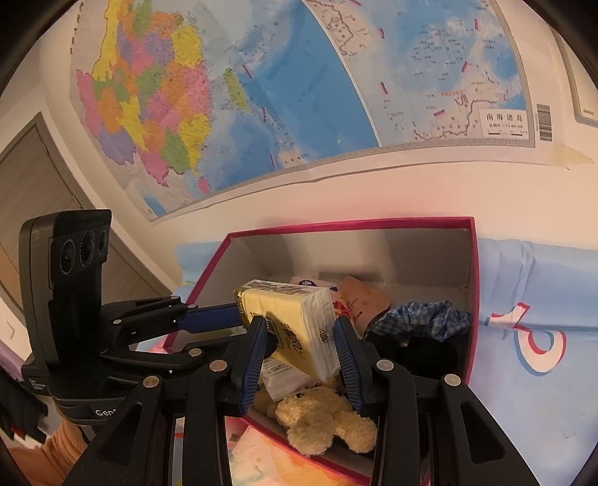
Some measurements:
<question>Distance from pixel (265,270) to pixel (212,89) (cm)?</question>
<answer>25.8</answer>
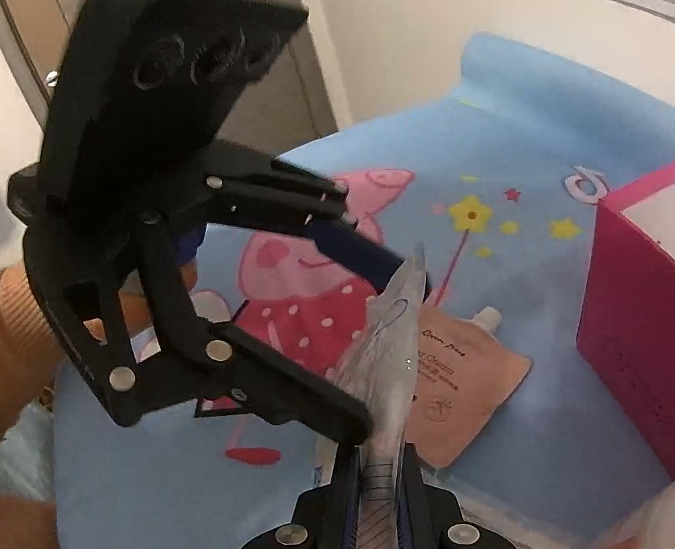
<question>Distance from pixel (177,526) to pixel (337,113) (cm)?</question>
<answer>139.7</answer>
